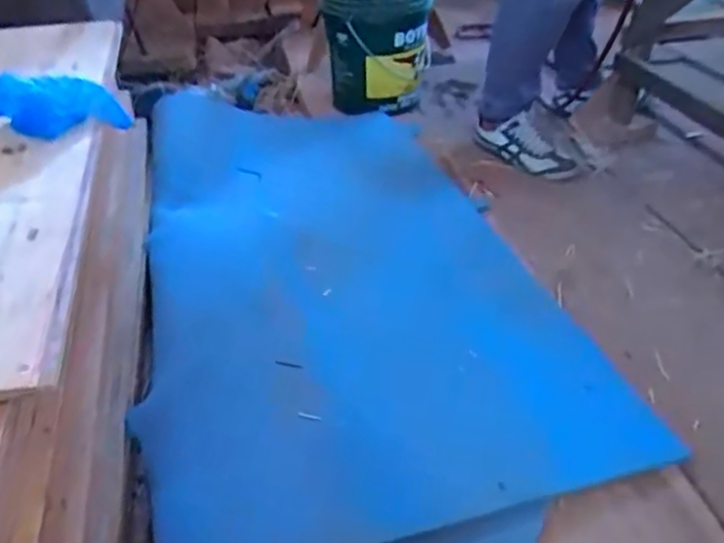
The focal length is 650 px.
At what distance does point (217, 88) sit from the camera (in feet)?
7.34

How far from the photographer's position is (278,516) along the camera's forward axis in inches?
43.58

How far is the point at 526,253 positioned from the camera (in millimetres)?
1368

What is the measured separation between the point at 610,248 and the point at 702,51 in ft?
5.19

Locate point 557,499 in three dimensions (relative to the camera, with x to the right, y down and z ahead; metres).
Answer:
(0.245, 0.290, 0.866)

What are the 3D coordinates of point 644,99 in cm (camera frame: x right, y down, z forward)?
(75.0, -46.4, 182.7)

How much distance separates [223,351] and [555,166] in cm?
92.1

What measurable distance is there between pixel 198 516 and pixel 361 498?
279 millimetres

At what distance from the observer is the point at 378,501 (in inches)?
43.09

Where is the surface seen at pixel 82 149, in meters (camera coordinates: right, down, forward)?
(-0.426, -0.186, 0.942)

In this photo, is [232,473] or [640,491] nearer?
[640,491]

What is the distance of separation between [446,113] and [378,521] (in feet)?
4.01

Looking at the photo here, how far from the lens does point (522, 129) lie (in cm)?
162.2

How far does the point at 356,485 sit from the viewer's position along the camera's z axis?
110.9 cm

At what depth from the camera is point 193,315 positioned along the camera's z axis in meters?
1.18

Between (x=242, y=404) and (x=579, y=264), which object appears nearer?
(x=242, y=404)

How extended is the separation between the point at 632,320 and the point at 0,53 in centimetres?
134.3

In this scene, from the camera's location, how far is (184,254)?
1.27 m

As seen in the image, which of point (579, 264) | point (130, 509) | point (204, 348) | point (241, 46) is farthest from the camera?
point (241, 46)

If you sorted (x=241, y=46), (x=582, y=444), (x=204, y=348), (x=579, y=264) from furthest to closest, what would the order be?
(x=241, y=46)
(x=579, y=264)
(x=204, y=348)
(x=582, y=444)

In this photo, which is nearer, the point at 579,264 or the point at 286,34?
the point at 579,264

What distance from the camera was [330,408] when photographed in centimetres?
114.4

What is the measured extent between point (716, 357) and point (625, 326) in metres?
0.17
